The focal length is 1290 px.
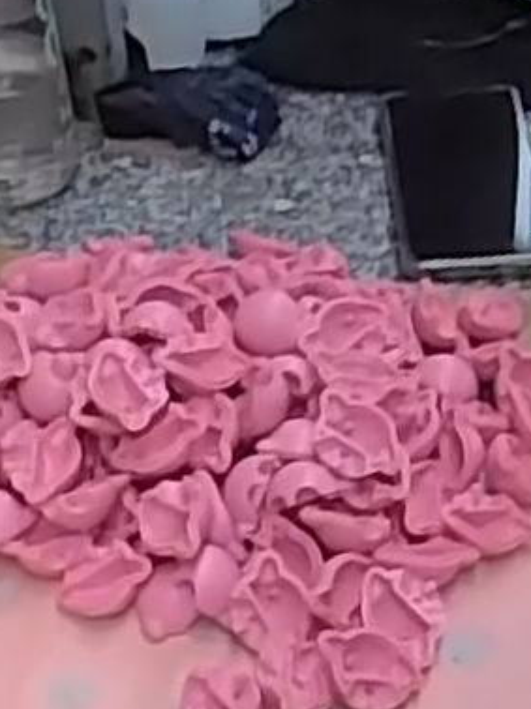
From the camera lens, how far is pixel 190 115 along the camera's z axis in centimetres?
70.0

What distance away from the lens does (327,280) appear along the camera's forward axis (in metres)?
0.563

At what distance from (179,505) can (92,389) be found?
2.17 inches

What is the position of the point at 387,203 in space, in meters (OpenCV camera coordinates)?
(0.061, -0.074, 0.660)

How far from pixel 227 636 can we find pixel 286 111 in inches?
14.53

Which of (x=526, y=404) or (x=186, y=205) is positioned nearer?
(x=526, y=404)

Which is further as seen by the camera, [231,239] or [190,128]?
[190,128]

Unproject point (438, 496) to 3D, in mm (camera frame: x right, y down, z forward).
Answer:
(65, 53, 484)

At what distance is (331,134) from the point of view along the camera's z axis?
721 mm

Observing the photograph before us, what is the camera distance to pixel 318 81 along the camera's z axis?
2.448 ft

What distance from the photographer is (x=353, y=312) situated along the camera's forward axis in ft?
1.657

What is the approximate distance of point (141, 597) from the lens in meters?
0.451

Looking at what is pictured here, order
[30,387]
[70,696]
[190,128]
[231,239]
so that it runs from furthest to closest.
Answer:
[190,128] → [231,239] → [30,387] → [70,696]

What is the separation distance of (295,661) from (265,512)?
0.186 ft

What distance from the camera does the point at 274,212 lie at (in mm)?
659

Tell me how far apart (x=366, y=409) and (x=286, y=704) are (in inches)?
4.48

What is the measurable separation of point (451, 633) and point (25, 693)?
0.150 metres

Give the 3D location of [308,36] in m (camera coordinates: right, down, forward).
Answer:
(0.025, -0.177, 0.762)

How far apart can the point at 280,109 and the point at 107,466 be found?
306 mm

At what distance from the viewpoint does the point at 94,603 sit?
0.457 m

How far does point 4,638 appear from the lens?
0.455 m

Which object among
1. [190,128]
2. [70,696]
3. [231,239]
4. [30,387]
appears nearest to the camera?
[70,696]
